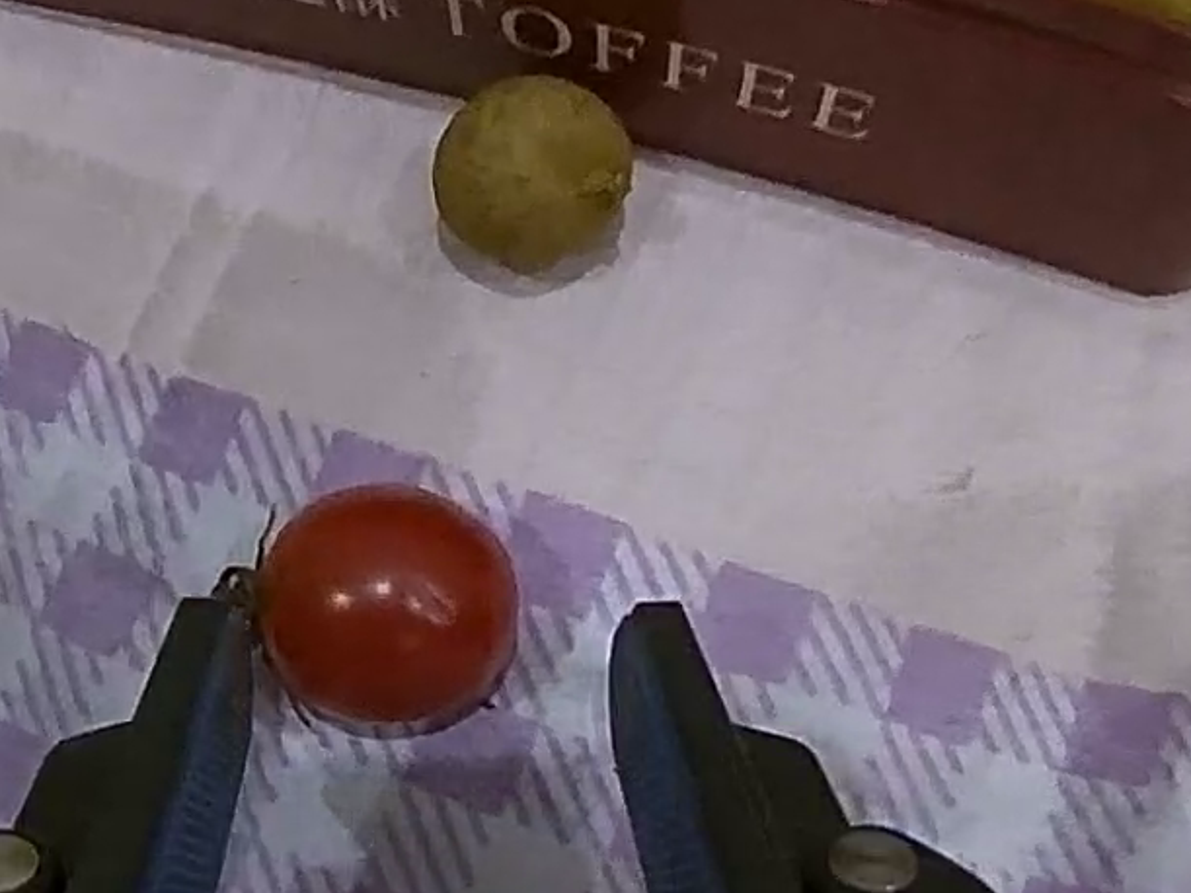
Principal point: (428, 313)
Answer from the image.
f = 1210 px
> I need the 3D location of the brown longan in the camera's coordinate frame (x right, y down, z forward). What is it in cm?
(1.4, -2.0, 14.8)
